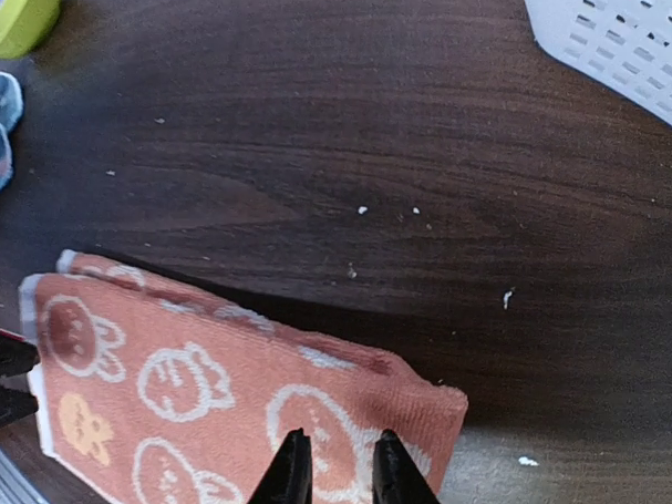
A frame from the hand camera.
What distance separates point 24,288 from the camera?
0.178 m from the camera.
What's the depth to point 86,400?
0.176 m from the camera.
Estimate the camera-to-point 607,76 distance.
The depth is 0.108 m.
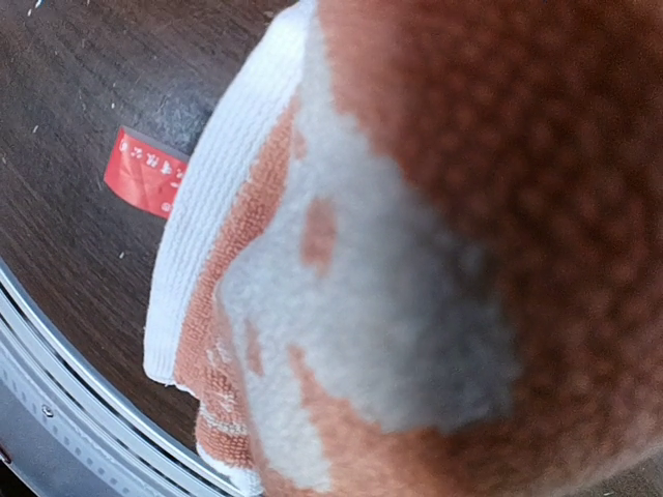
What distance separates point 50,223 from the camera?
0.109 m from the camera.
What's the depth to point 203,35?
0.077 m from the camera.
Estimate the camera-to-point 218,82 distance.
The depth is 0.081 m.
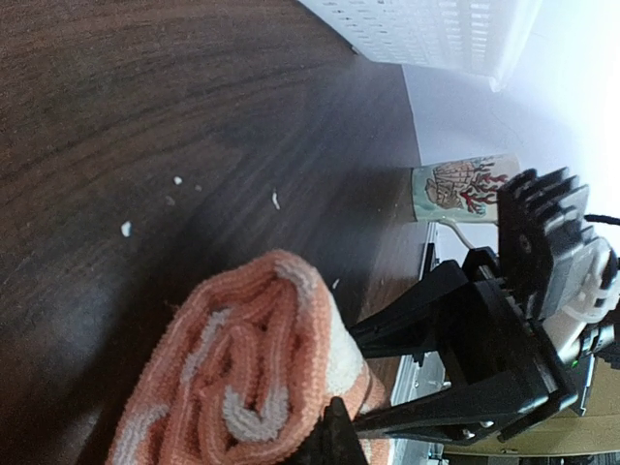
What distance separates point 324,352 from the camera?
0.076 m from the camera.
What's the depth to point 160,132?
0.078 m from the camera.
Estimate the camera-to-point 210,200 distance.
The depth is 0.096 m.
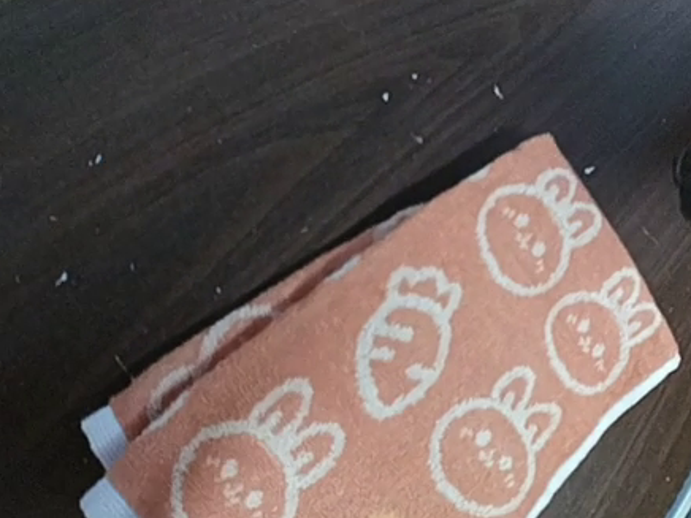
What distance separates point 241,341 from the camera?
0.189 m from the camera.
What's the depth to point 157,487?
0.160 m from the camera.
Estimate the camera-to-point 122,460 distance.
The depth is 0.162 m.
